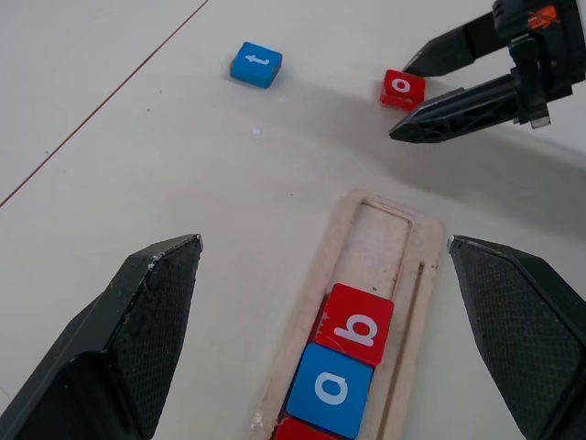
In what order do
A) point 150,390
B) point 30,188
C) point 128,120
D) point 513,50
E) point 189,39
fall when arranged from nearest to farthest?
point 150,390
point 513,50
point 30,188
point 128,120
point 189,39

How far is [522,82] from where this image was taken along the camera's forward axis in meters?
0.178

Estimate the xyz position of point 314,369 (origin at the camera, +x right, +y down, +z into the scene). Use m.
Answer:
(0.009, 0.064, 0.157)

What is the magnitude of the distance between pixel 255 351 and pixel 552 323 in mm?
130

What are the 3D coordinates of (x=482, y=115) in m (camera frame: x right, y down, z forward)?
(0.106, -0.059, 0.200)

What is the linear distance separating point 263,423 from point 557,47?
0.217 meters

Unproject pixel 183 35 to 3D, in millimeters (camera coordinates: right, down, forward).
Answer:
(-87, -148, 283)

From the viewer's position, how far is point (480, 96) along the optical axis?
0.642 ft

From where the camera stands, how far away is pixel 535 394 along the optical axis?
6.8 centimetres

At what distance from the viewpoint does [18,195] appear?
19.6 centimetres

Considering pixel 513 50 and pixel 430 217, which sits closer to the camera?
pixel 513 50

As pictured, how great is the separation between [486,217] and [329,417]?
0.146 metres

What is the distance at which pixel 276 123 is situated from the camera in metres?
0.244

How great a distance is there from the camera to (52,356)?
2.23 inches

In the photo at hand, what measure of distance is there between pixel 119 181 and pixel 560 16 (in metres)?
0.239

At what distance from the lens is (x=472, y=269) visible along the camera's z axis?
3.56 inches

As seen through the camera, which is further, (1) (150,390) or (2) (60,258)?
(2) (60,258)

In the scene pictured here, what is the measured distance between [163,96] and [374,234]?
168 millimetres

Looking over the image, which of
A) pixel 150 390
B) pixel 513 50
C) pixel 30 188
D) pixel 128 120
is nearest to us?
pixel 150 390

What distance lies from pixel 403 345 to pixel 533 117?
13.7 cm

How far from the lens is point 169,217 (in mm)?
199

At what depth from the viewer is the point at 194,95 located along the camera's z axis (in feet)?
0.816
